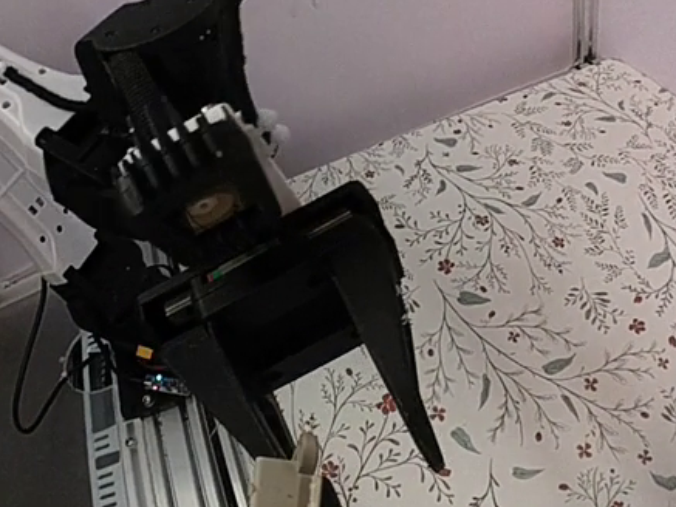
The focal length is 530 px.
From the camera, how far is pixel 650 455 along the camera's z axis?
1.206 feet

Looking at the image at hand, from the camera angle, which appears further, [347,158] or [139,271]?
[347,158]

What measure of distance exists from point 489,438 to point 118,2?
1.896 feet

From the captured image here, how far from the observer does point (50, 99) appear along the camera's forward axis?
10.62 inches

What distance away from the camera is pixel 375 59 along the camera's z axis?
2.232ft

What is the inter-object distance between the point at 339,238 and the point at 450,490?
305 millimetres

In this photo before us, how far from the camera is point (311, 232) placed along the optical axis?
0.188 m

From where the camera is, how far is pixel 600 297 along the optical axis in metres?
0.477

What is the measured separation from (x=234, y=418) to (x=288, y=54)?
56.0cm

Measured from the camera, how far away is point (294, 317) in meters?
0.205

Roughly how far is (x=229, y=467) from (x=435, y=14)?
0.611m

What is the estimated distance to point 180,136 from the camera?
116mm

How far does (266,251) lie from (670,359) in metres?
0.417

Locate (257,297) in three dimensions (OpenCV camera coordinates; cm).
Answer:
(-2.8, 1.5, 18.0)

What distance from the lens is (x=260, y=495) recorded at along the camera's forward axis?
0.078m

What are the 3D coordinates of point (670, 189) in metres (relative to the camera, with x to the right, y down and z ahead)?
(0.398, -0.071, 0.542)

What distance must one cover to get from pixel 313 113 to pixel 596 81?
432mm

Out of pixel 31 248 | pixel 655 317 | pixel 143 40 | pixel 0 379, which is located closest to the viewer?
pixel 143 40

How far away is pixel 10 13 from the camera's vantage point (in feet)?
1.504

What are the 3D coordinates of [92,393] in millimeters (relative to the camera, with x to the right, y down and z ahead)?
(-265, 156, 519)

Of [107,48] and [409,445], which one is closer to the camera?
[107,48]

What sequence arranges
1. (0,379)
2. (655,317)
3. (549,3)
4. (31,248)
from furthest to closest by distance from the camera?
(549,3) → (0,379) → (655,317) → (31,248)
